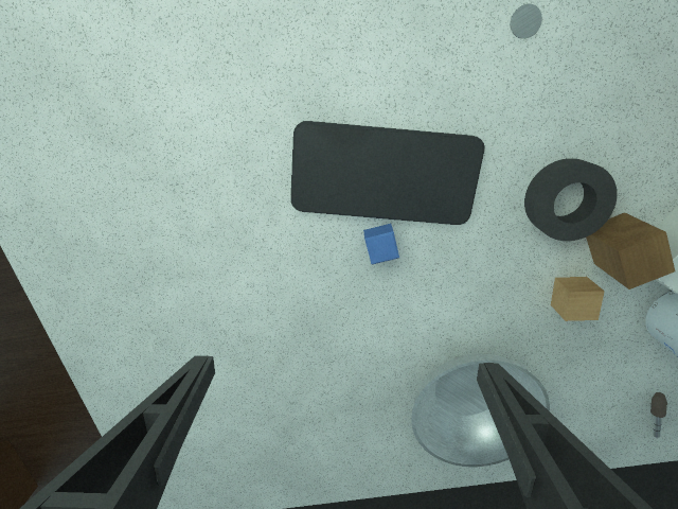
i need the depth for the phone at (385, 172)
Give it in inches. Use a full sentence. In this image, the depth of the phone at (385, 172) is roughly 12.8 inches.
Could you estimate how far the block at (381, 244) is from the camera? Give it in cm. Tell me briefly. The block at (381, 244) is at a depth of 33.3 centimetres.
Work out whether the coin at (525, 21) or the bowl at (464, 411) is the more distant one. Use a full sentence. Of the coin at (525, 21) and the bowl at (464, 411), the one farther from the camera is the bowl.
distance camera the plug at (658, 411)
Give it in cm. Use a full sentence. Seen from the camera, the plug at (658, 411) lies at a depth of 40.7 centimetres.
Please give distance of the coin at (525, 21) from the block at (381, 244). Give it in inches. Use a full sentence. Going straight from the coin at (525, 21) to the block at (381, 244) covers 7.3 inches.
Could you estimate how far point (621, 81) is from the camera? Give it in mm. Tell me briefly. The depth of point (621, 81) is 307 millimetres.
